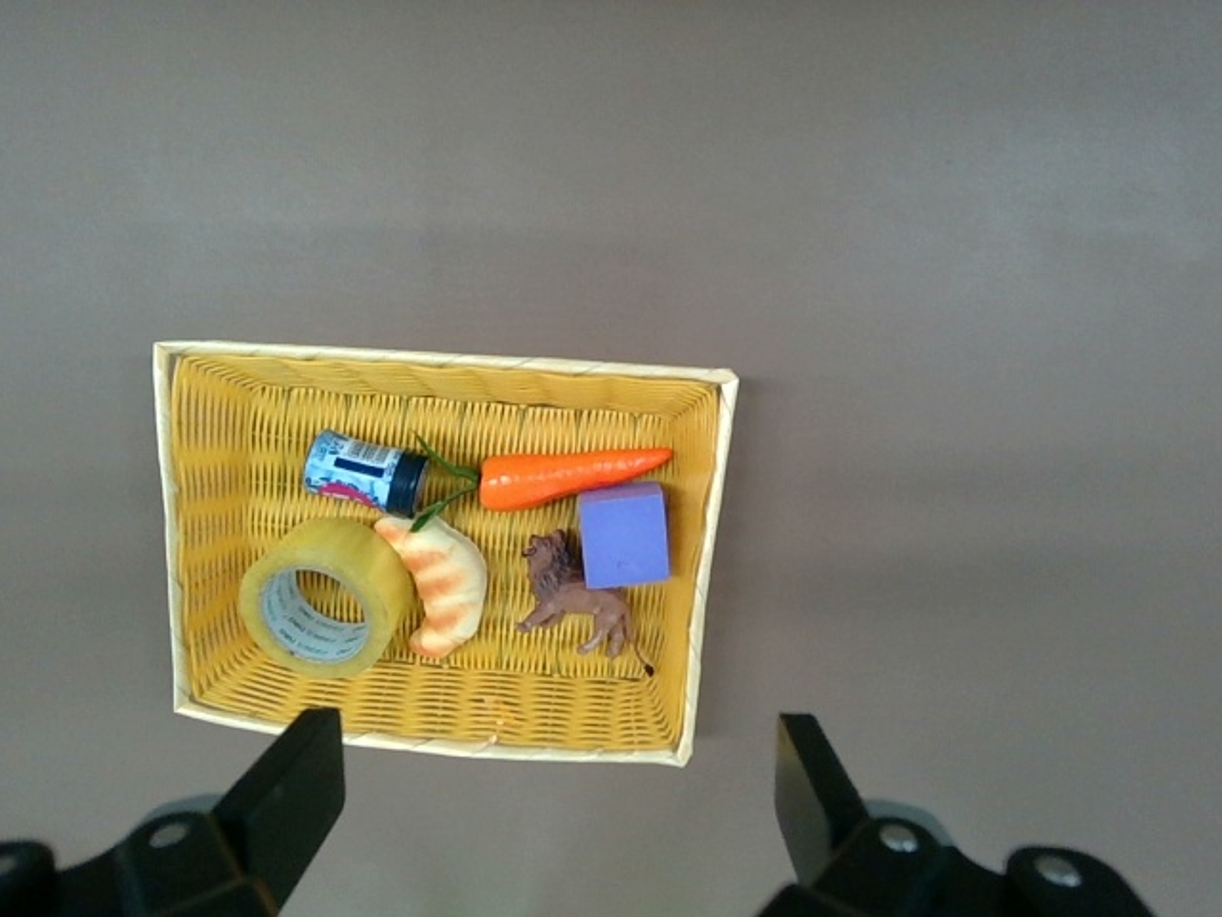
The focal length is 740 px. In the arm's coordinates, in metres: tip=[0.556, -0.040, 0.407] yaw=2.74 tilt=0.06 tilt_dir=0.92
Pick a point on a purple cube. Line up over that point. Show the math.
Purple cube: pixel (625, 549)
Where the gripper would land: (603, 453)
Error right in the image: about 0.015 m
Error up in the image: about -0.062 m
Image right, in the arm's axes = (cos(yaw), sin(yaw)) = (cos(2.74), sin(2.74)) = (-0.920, 0.391)
Image up, in the arm's axes = (-sin(yaw), cos(yaw)) = (-0.391, -0.920)
Move = error right * image right + error up * image up = 0.015 * (-0.920, 0.391) + (-0.062) * (-0.391, -0.920) = (0.010, 0.063) m
New position = tip + move = (0.556, -0.040) + (0.010, 0.063) = (0.566, 0.023) m
Length of the move = sqrt(0.010^2 + 0.063^2) = 0.064 m
Lined up to begin with (within 0.02 m)? 0.064 >= 0.02, so no
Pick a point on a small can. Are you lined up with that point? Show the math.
Small can: pixel (346, 469)
Where the gripper would land: (603, 453)
Error right in the image: about -0.180 m
Error up in the image: about -0.005 m
Image right, in the arm's axes = (cos(yaw), sin(yaw)) = (cos(2.74), sin(2.74)) = (-0.920, 0.391)
Image up, in the arm's axes = (-sin(yaw), cos(yaw)) = (-0.391, -0.920)
Move = error right * image right + error up * image up = -0.180 * (-0.920, 0.391) + (-0.005) * (-0.391, -0.920) = (0.168, -0.066) m
New position = tip + move = (0.556, -0.040) + (0.168, -0.066) = (0.724, -0.106) m
Length of the move = sqrt(0.168^2 + (-0.066)^2) = 0.180 m
Lined up (within 0.02 m)? 0.180 >= 0.02, so no
